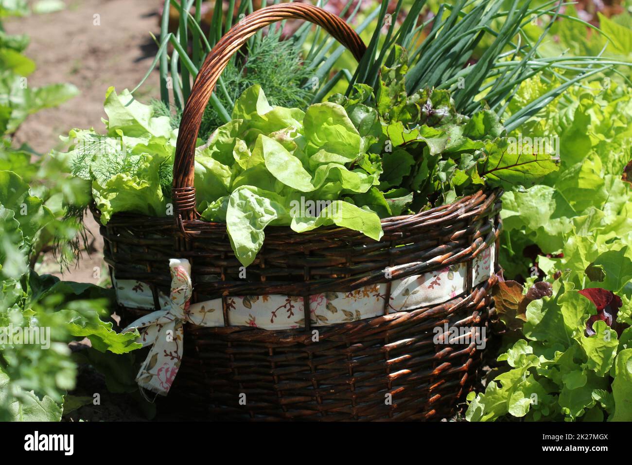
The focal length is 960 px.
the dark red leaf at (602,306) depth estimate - 94 cm.
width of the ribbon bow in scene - 7 cm.
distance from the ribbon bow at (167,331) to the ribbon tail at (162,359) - 3 cm.
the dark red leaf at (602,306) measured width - 4 cm.
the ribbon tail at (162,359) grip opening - 3 cm.
